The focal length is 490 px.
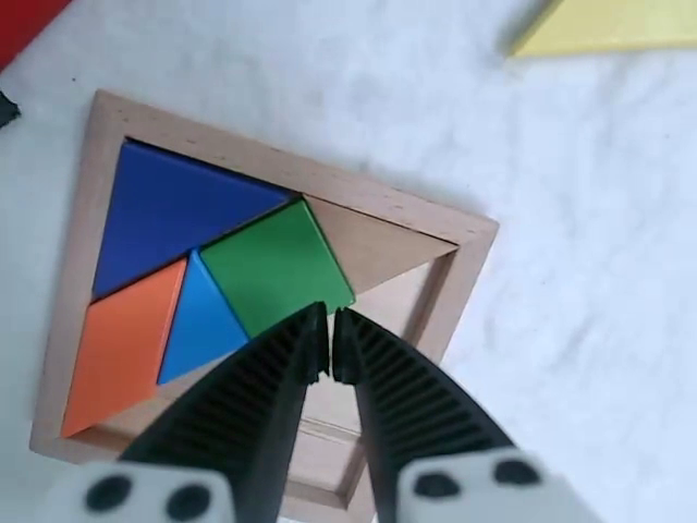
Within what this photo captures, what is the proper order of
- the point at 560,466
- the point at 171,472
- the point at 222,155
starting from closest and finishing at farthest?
the point at 171,472
the point at 222,155
the point at 560,466

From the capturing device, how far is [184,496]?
7.2cm

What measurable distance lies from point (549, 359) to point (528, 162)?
0.223ft

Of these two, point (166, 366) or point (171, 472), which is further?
point (166, 366)

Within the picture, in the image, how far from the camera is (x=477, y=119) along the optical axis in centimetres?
15.3

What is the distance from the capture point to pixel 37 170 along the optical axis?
15.6 cm

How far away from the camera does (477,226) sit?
0.15 meters

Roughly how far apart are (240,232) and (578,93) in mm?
111

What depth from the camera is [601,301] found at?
0.548 feet

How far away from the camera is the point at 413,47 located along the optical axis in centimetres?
14.9

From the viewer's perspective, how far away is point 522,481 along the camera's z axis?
0.07 meters

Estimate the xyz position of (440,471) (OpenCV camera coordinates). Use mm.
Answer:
(15, 33, 76)

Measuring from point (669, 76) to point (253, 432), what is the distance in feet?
0.51

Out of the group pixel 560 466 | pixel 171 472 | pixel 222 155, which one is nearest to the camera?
pixel 171 472

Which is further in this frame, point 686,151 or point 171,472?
point 686,151

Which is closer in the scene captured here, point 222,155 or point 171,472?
point 171,472

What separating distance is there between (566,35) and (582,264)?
0.07 meters

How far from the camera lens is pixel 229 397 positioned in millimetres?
96

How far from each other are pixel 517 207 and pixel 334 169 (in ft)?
0.20

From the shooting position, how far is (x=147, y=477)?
0.07m

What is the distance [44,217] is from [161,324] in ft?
0.17

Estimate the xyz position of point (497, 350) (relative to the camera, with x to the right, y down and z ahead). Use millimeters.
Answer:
(53, 33, 170)

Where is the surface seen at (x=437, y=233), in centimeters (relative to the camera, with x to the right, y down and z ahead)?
(2.9, -0.6, 15.3)
